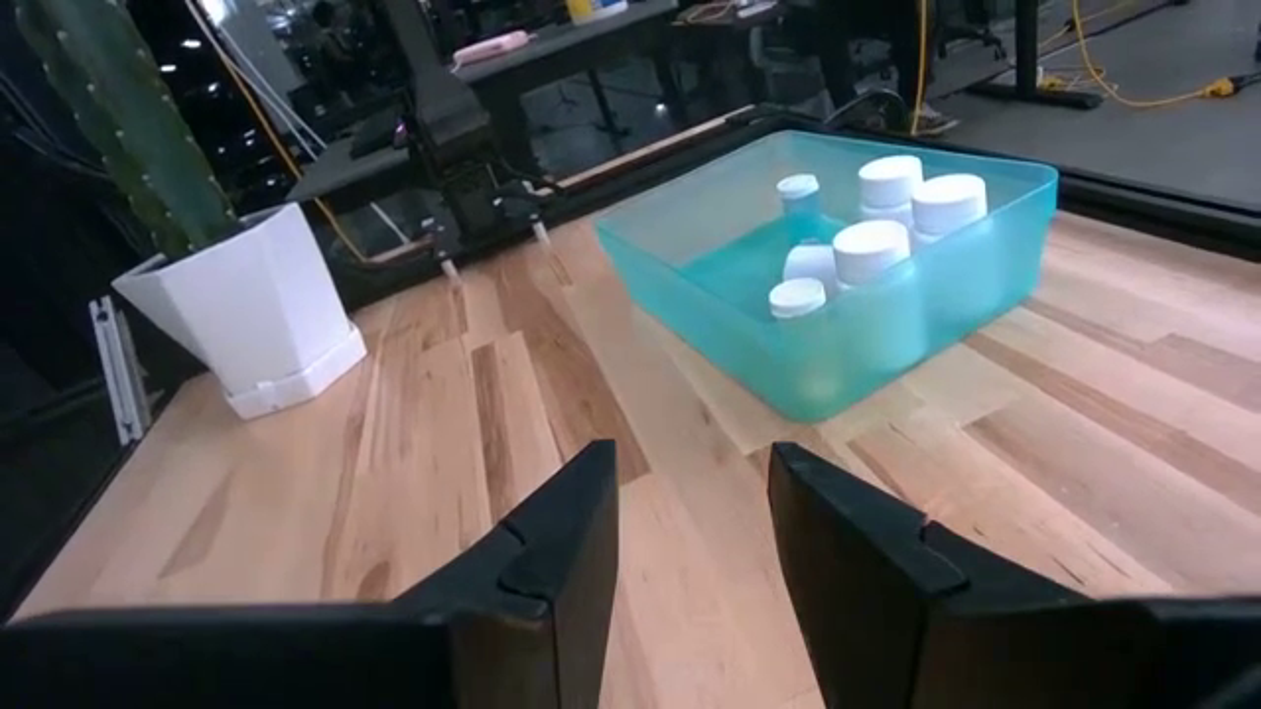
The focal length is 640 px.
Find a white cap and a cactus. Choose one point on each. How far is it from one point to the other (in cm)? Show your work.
White cap: at (891, 176), depth ~ 36.9 cm
Cactus: at (81, 32), depth ~ 42.8 cm
Difference in the image plane ~ 53.8 cm
Depth difference = 42.8 - 36.9 = 5.9 cm
Straight-line distance = sqrt(difference in the image plane**2 + depth difference**2) = sqrt(53.8**2 + 5.9**2) = 54.1 cm
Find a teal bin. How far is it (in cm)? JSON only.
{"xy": [694, 237], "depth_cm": 53.4}
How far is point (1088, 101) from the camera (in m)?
2.816
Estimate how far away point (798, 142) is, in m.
0.529
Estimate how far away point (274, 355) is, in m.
0.528
